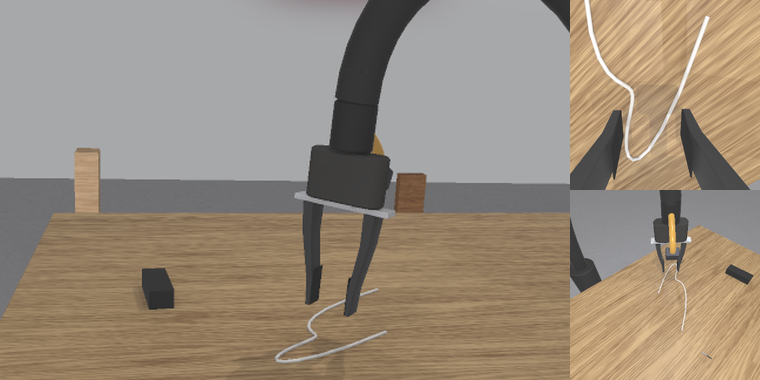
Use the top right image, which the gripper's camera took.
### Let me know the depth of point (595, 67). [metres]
I'd say 0.167 m.

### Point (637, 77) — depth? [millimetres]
Looks like 172 mm.

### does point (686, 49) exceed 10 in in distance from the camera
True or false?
false

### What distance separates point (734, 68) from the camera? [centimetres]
Approximately 17.1 cm.

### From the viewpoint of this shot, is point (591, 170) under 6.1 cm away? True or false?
false

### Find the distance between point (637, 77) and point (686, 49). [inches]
I'd say 1.8 in.

